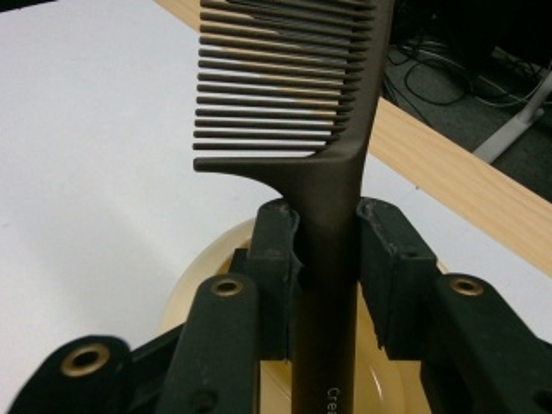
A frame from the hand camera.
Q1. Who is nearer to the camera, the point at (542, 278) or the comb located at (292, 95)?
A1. the comb located at (292, 95)

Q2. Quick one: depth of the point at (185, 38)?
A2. 37.8 centimetres

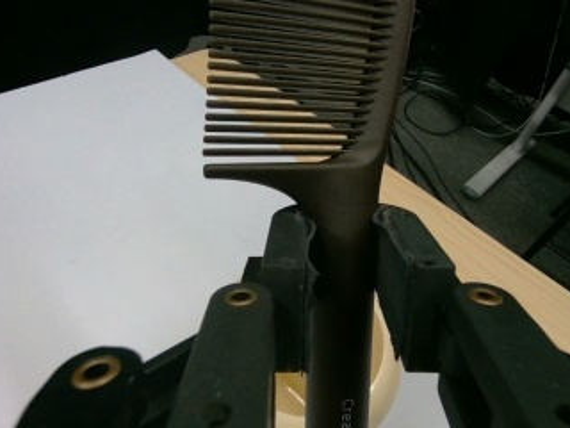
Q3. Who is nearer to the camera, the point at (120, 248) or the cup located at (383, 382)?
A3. the cup located at (383, 382)

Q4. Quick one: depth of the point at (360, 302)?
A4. 10.0 centimetres

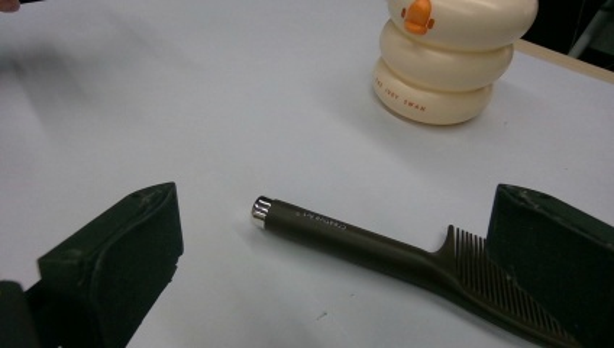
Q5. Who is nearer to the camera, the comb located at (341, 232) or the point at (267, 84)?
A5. the comb located at (341, 232)

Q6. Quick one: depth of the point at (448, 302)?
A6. 16.6 centimetres

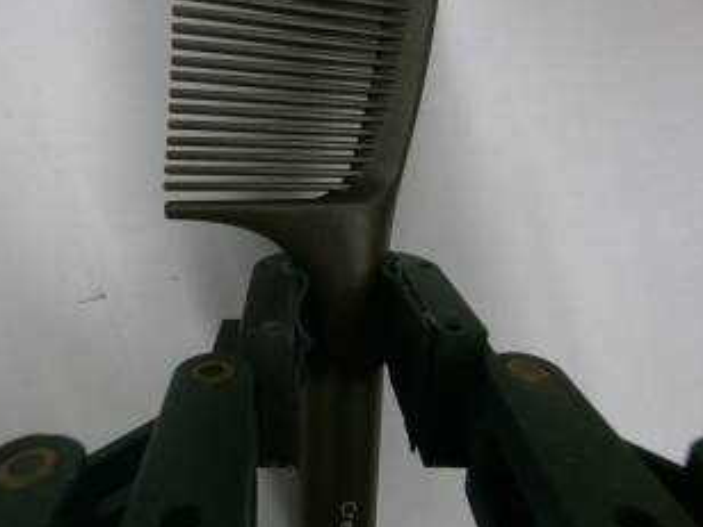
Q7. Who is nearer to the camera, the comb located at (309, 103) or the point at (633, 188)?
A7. the comb located at (309, 103)

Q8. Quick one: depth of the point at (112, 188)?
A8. 10.8 centimetres

